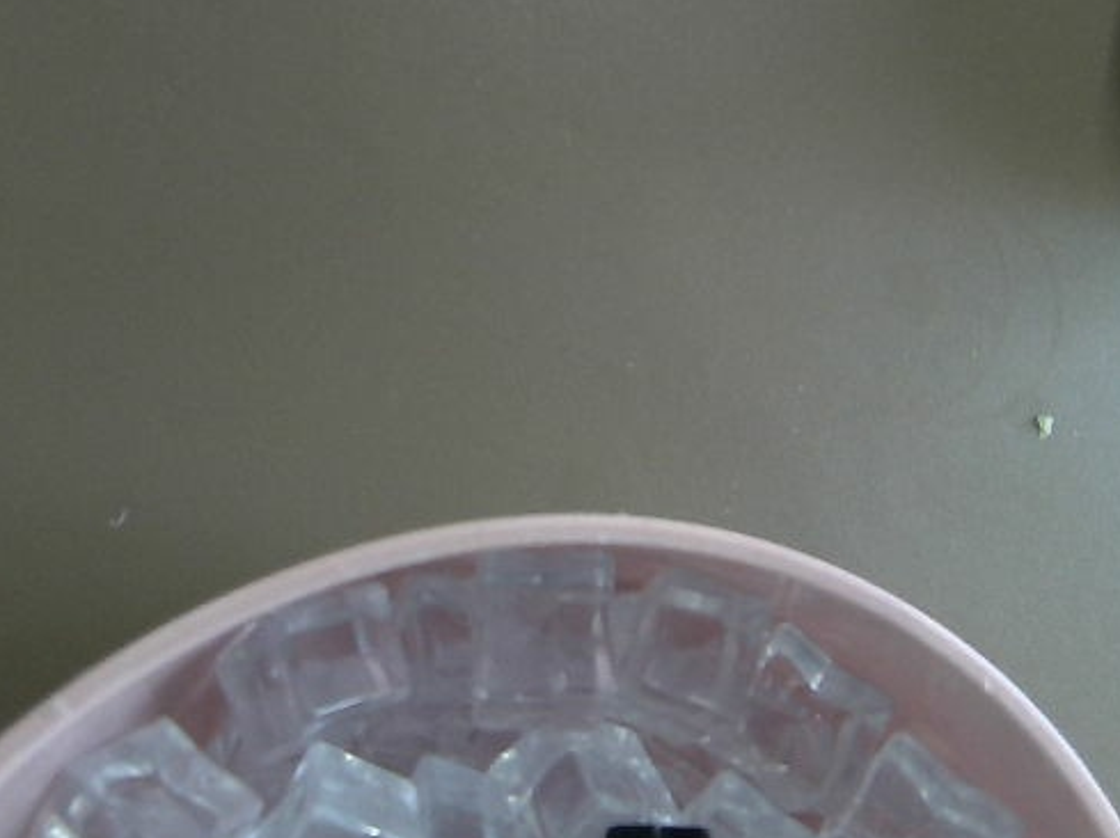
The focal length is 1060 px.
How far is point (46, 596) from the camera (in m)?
0.208
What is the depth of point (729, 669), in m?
0.178
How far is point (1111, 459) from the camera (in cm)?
27.2
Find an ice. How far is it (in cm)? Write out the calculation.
Pixel: (147, 797)
Opposite edges: (53, 789), (248, 789)
Size in the image = 248 − 53 = 195 px
Physical size ≈ 2.6 cm
Distance from the camera = focal length × physical size / size in the image = 1060 × 2.6 / 195 = 14.1 cm
